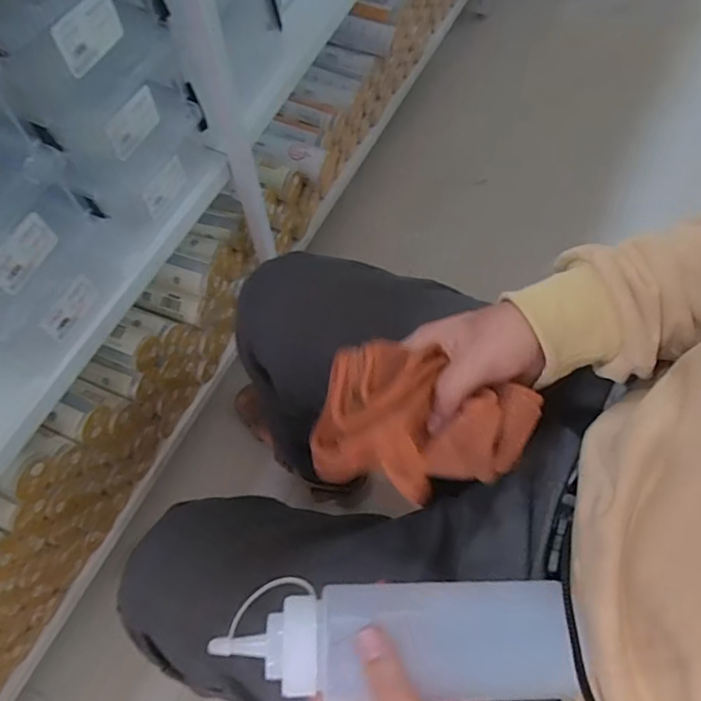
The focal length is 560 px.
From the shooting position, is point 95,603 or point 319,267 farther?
point 95,603

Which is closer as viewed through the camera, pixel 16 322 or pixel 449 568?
pixel 449 568

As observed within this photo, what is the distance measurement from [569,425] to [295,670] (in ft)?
0.84

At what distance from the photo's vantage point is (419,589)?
13.58 inches

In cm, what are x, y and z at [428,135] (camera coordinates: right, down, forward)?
(21.1, -58.5, 150.9)

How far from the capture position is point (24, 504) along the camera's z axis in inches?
21.86

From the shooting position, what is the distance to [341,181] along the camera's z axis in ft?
3.33

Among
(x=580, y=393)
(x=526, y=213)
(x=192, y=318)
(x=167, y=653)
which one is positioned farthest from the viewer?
(x=526, y=213)

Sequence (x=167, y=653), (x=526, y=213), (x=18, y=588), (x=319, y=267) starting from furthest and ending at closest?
(x=526, y=213) → (x=18, y=588) → (x=319, y=267) → (x=167, y=653)

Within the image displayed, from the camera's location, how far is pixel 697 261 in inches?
13.78

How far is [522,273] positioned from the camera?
187.9 cm

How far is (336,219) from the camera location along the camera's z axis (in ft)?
5.18

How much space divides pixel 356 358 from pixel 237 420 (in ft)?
1.97

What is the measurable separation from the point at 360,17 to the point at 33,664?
1.07 metres

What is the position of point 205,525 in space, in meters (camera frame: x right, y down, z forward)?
(-0.108, 0.130, 0.413)

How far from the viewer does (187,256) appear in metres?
0.70

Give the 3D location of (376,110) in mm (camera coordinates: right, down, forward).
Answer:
(48, -449, 1040)

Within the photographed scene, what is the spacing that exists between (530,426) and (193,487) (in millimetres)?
664

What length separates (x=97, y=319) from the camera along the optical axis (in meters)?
0.56

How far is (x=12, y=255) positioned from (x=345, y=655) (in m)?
0.37

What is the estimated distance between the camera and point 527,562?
14.99 inches

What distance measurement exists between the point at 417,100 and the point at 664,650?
4.652 feet

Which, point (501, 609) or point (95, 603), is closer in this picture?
point (501, 609)
